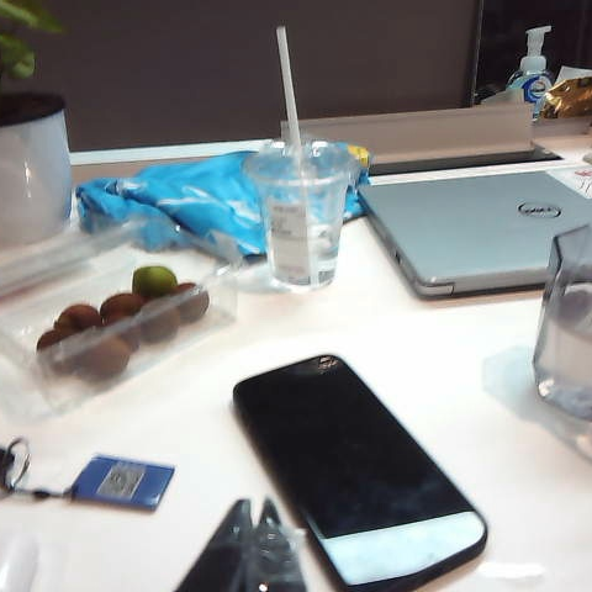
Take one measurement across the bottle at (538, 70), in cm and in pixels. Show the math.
True size ≈ 5.8 cm
Edges: (520, 64), (553, 76)
Apparent size = sqrt((553 - 520)^2 + (76 - 64)^2) = 35 px
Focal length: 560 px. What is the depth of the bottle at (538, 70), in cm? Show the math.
Depth = focal length * true size / apparent size = 560 * 5.8 / 35 = 92.8 cm
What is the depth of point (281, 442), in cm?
32.0
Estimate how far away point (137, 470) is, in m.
0.31
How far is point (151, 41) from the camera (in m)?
0.72
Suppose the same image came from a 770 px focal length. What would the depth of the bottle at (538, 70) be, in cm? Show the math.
Depth = focal length * true size / apparent size = 770 * 5.8 / 35 = 127.6 cm
